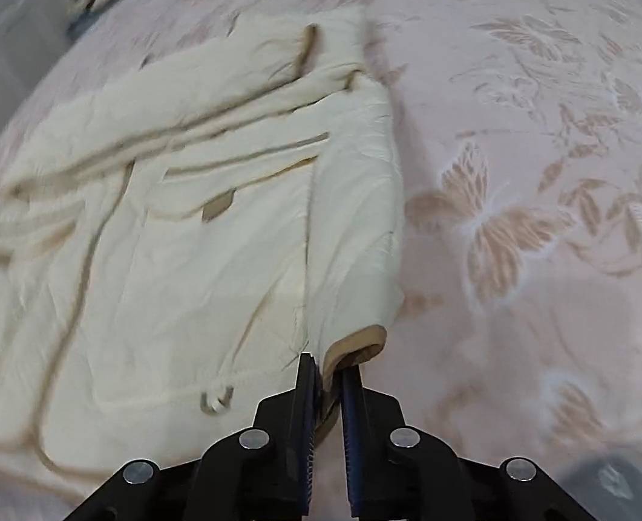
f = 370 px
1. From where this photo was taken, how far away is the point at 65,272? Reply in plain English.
The camera sees the point at 65,272 at a depth of 293 millimetres.
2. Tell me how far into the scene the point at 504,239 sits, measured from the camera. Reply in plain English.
In camera coordinates, the point at 504,239 has a depth of 228 millimetres.
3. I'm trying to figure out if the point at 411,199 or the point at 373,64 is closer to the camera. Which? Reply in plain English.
Of the two, the point at 411,199 and the point at 373,64, the one nearest the camera is the point at 411,199.
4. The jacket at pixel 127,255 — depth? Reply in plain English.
By my estimate, the jacket at pixel 127,255 is 283 millimetres from the camera.
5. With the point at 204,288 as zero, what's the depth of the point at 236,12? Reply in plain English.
The point at 236,12 is farther from the camera than the point at 204,288 by 331 millimetres.
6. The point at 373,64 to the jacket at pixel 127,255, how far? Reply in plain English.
Straight-line distance, the point at 373,64 to the jacket at pixel 127,255: 314 millimetres.
